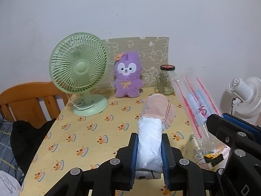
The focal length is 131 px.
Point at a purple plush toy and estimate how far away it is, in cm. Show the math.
Pixel: (127, 75)
Opposite edges: (114, 74), (140, 74)
Apparent size = 140 - 114 = 26 px
Actual size: about 12.4 cm
Depth = focal length * actual size / apparent size = 131 * 12.4 / 26 = 62.5 cm
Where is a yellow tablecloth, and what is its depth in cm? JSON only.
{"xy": [95, 128], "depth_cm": 43.2}
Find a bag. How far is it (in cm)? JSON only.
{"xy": [194, 103], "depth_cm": 14.1}
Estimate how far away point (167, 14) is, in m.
0.560
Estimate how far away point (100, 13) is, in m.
0.512
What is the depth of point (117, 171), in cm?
7.3
